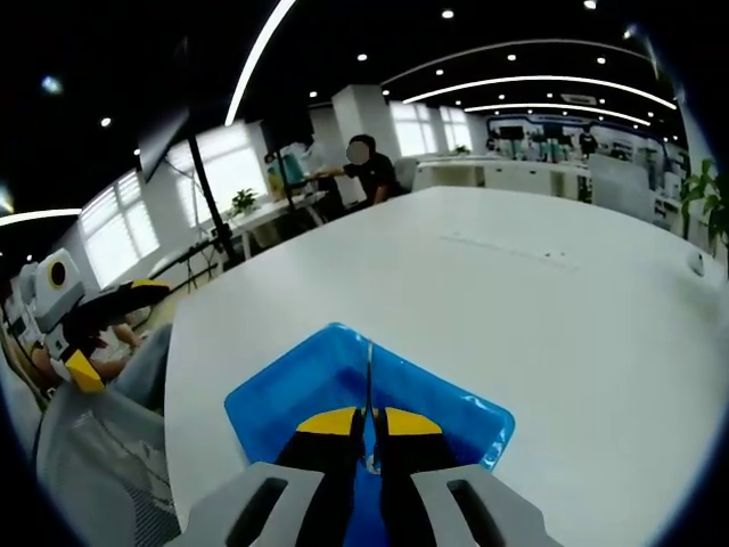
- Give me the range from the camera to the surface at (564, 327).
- 8 inches
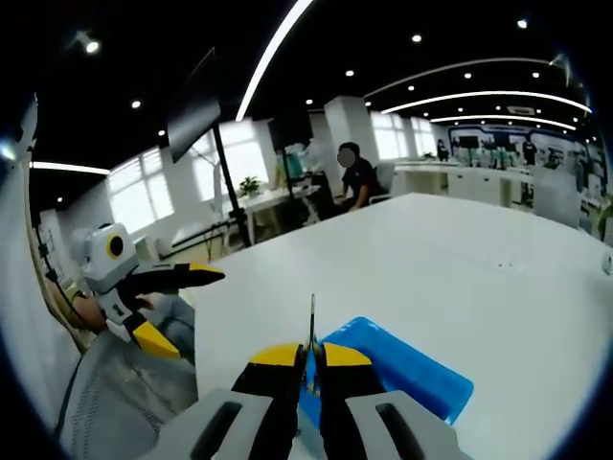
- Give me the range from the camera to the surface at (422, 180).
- 108 inches
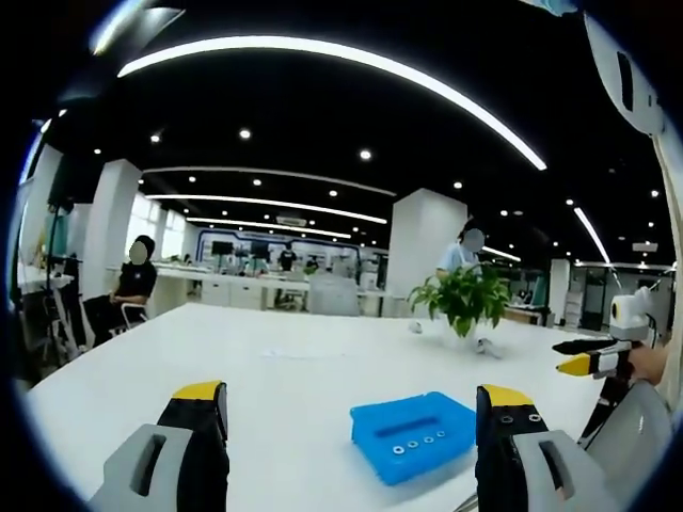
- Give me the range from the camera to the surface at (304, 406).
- 13 inches
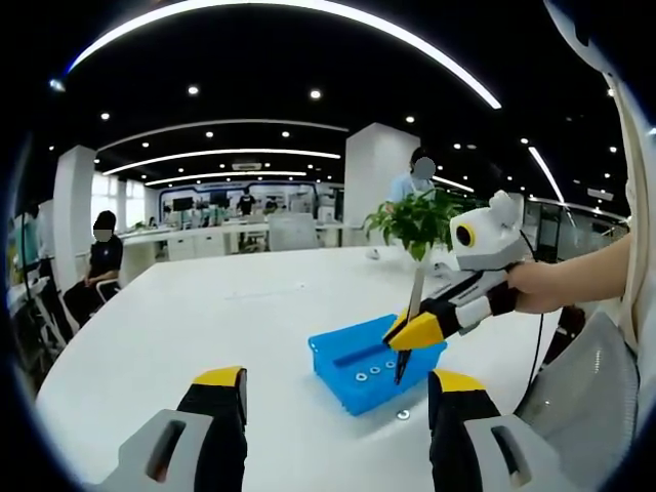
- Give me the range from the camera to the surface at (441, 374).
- 4 inches
